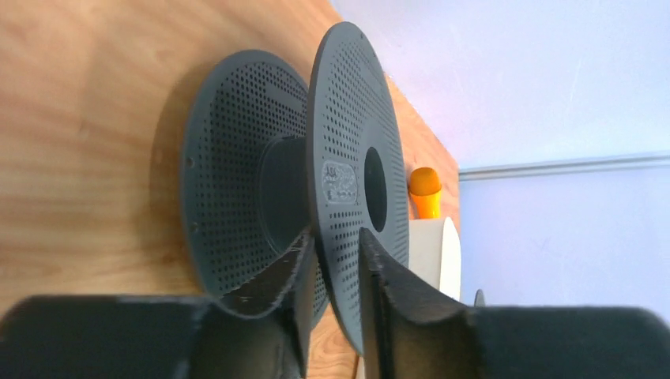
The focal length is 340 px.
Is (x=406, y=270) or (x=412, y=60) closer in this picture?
(x=406, y=270)

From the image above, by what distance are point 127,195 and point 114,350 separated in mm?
148

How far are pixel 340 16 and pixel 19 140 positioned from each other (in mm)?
311

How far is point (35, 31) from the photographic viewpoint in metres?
0.130

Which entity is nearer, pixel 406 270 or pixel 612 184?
pixel 406 270

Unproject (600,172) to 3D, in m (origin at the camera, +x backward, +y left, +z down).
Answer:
(-0.840, -0.645, -0.050)

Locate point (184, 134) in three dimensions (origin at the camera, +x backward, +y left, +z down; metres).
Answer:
(-0.177, 0.082, -0.030)

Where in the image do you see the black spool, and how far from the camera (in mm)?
(348,119), 173 mm

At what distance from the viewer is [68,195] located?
0.136 meters

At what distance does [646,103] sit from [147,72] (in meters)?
0.692

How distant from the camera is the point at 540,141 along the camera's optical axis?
28.76 inches

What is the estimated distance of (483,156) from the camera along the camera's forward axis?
2.788 ft

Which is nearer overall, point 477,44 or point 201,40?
point 201,40

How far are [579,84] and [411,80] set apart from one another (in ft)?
0.794

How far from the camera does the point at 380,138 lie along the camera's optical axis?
8.92 inches

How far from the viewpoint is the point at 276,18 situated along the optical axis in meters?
0.261

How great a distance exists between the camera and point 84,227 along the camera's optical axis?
140 millimetres

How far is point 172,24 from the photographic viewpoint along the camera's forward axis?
0.182 metres
